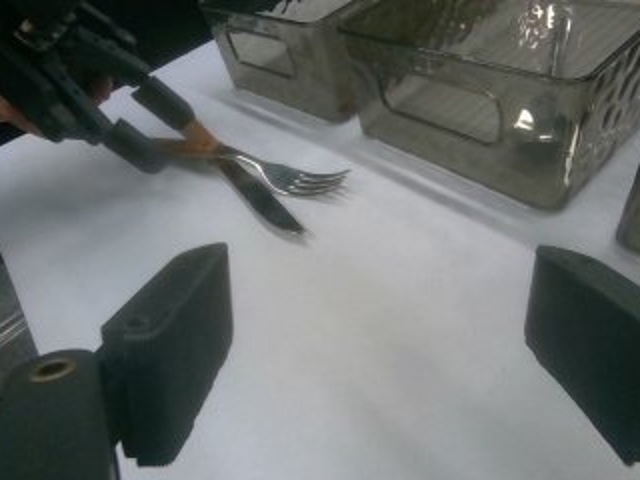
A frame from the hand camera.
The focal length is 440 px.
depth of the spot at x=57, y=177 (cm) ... 37.5
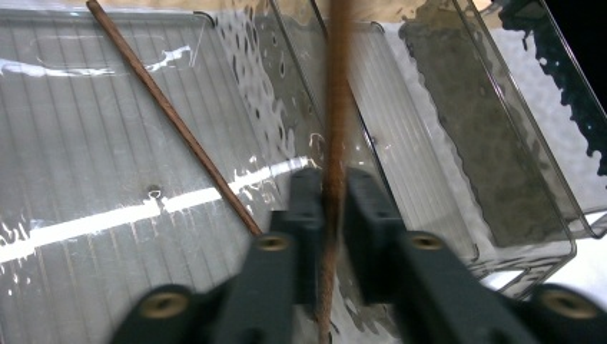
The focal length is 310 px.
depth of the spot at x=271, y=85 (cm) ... 19.1
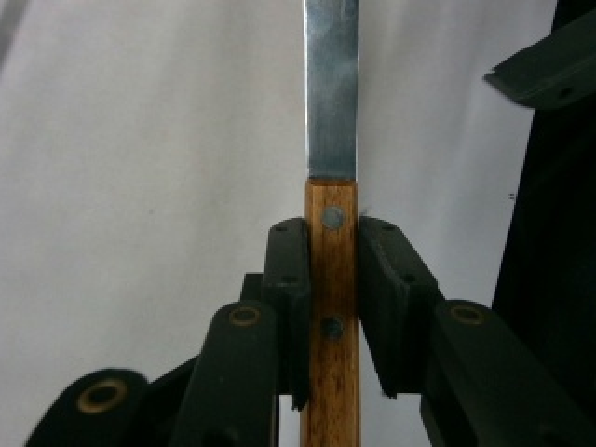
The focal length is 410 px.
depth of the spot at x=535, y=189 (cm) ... 22.1
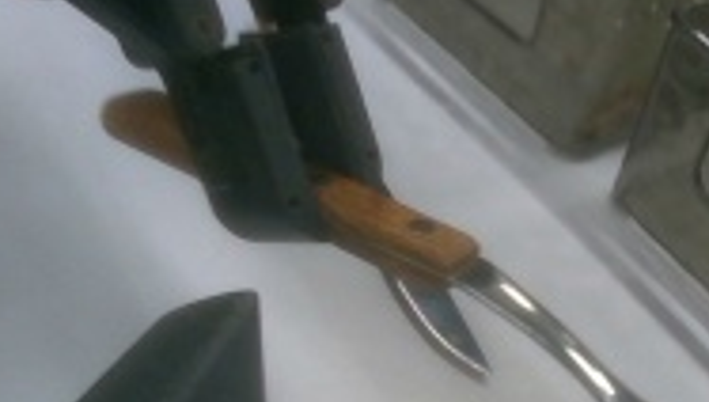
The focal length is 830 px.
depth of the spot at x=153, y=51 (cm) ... 15.5
